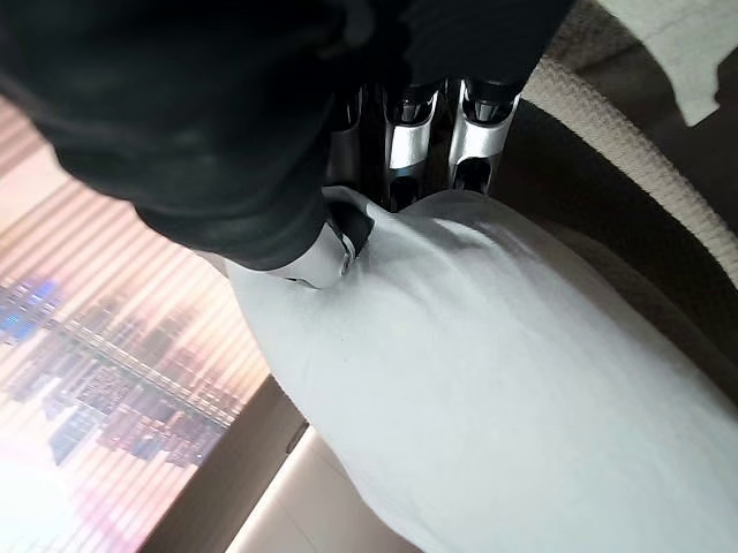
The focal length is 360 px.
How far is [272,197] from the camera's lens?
6.4 centimetres

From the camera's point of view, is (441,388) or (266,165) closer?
(266,165)

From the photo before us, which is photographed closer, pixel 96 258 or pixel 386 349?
pixel 386 349

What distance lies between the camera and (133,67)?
42 millimetres

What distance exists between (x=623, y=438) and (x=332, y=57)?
10.3cm

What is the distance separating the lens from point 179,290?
1.10 meters

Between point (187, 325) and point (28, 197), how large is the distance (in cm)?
49.1

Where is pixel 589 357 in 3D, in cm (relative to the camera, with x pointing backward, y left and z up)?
(-8.7, -5.7, -1.5)

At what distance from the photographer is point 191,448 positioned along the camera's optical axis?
1.11 metres

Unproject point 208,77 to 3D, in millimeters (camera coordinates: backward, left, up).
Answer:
(-46, 18, 27)

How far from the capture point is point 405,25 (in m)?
0.07

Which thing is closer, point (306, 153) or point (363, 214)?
point (306, 153)

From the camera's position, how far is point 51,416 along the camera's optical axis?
35.31 inches

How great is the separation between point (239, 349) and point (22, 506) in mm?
634

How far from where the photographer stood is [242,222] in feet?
0.22

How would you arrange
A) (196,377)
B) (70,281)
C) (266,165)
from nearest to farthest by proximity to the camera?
(266,165), (70,281), (196,377)

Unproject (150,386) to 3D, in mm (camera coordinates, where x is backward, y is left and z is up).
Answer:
(-1041, 573, -264)

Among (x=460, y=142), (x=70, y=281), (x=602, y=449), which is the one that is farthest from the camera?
(x=70, y=281)

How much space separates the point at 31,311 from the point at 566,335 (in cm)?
114.2

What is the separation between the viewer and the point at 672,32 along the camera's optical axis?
0.519ft

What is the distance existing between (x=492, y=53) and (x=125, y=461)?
1.23 metres

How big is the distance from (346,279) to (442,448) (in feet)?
0.16

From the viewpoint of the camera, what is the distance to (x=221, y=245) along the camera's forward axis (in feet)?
0.23
